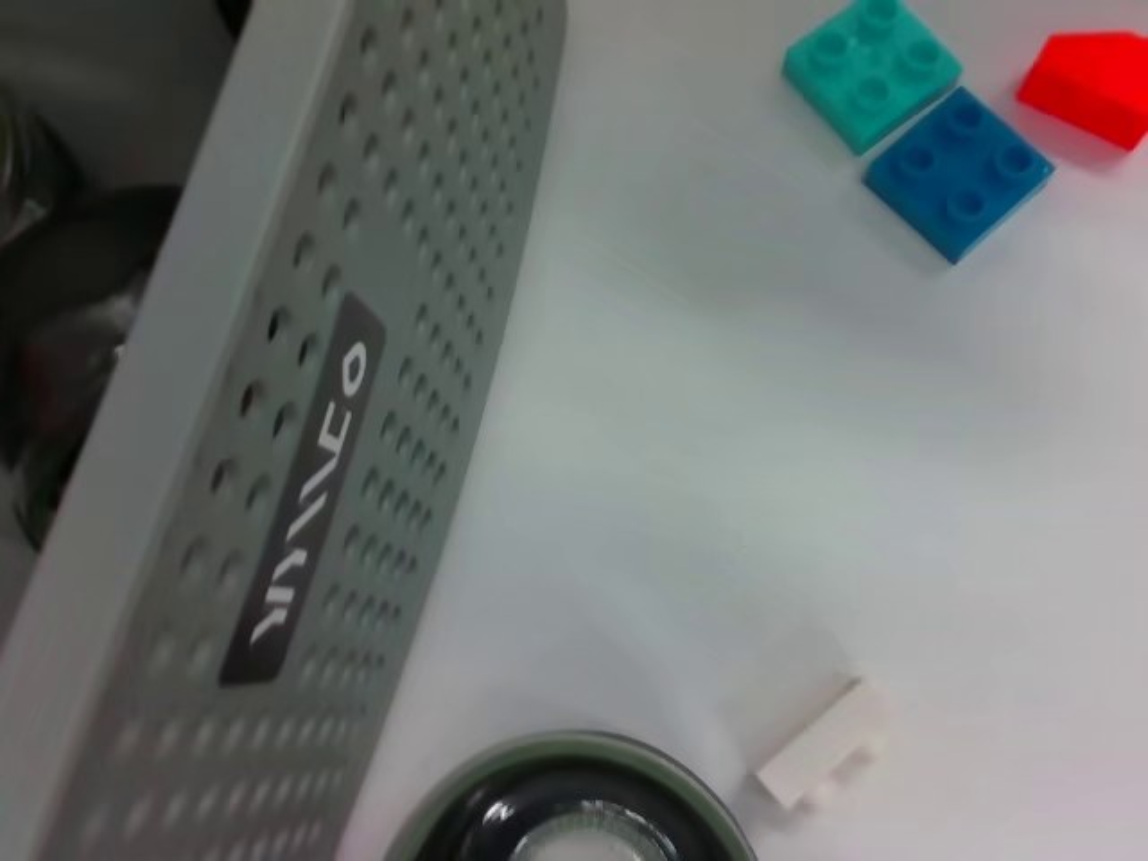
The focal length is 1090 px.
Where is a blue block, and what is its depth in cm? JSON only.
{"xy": [960, 173], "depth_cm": 26.7}
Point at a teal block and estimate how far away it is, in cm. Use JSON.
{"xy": [869, 70], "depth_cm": 27.6}
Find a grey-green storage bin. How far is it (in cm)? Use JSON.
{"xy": [323, 449], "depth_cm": 16.3}
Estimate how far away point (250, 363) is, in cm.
13.4
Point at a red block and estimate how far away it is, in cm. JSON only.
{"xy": [1089, 81], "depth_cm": 26.5}
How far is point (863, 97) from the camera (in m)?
0.27
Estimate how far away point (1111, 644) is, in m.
0.24
